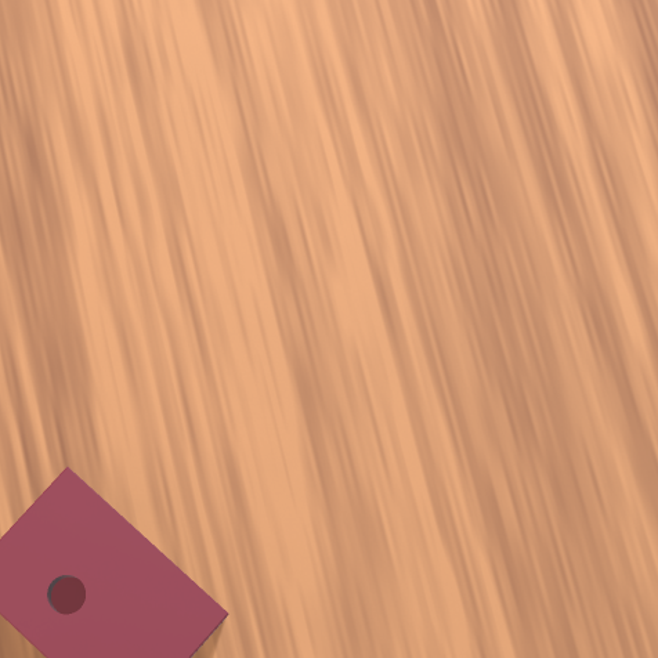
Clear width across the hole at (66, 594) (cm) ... 1.1cm
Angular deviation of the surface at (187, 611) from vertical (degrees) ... 90°
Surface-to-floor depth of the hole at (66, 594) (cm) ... 1.2cm
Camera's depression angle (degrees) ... 76°
